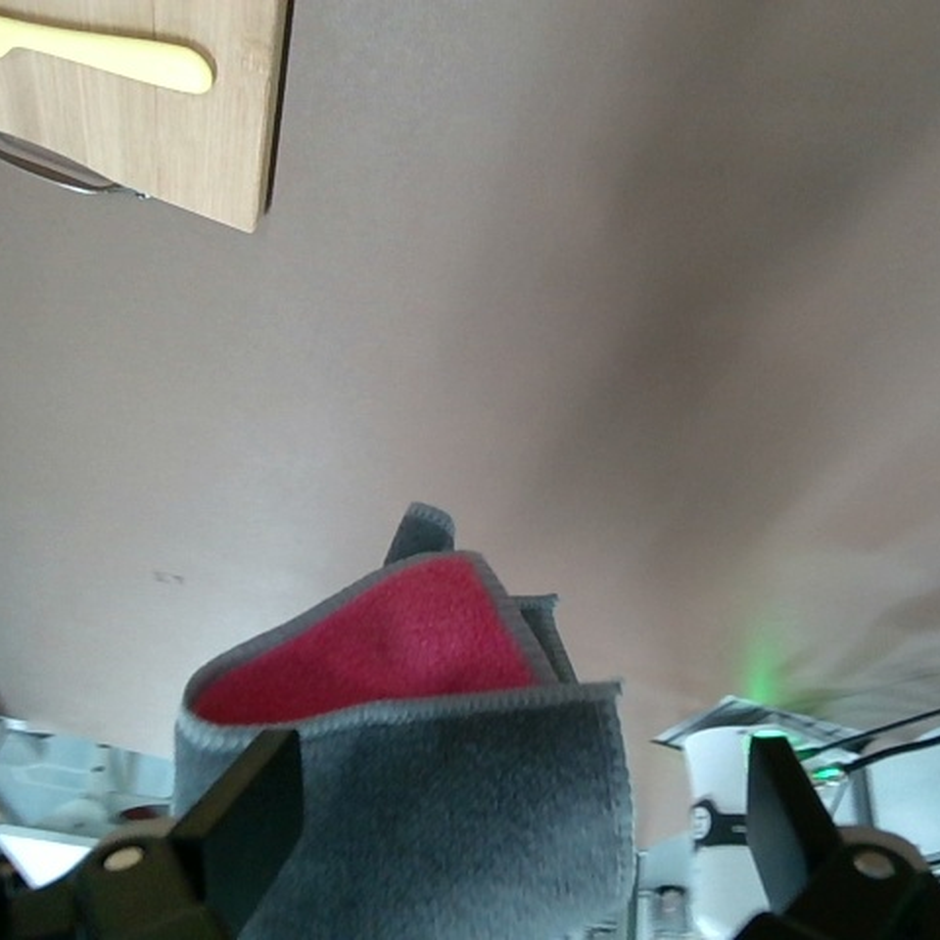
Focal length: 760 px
Could you tell me the side and height adjustment to line the gripper up with the grey cloth at pixel <469, 817>? A rough figure will do.
Answer: left by 1 cm, then down by 2 cm
how much sideways and how much vertical for the gripper to target the wooden board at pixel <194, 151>
[1] right by 20 cm, then down by 20 cm [2] right by 20 cm, then up by 20 cm [3] left by 20 cm, then up by 20 cm [4] left by 20 cm, then down by 20 cm
Answer: 3
If the gripper moves 40 cm in the direction it points, is it still short of the wooden board, or not?
[1] Yes [2] No
Answer: 2
